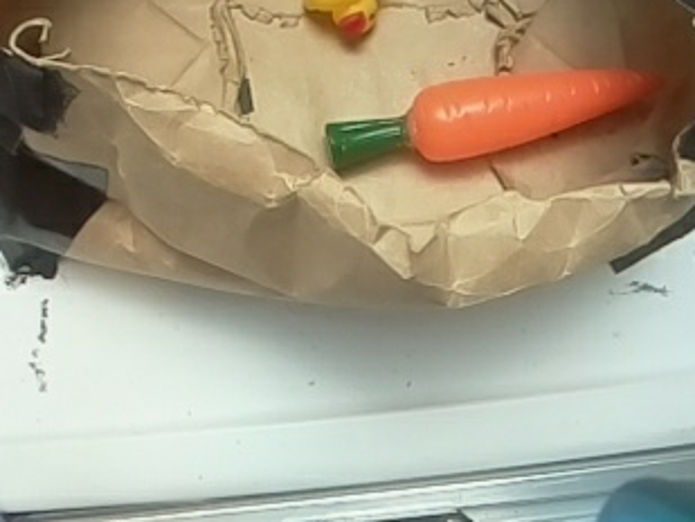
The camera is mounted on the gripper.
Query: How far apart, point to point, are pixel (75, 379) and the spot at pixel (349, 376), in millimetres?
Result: 111 millimeters
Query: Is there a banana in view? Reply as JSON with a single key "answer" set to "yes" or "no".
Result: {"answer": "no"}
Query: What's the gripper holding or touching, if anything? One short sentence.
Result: It doesn't appear to be holding anything in view.
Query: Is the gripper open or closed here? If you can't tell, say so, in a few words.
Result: Can't tell, jaws not clearly visible
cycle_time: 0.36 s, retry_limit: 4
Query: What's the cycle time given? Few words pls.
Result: 0.36 s
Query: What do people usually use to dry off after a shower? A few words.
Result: A bath towel
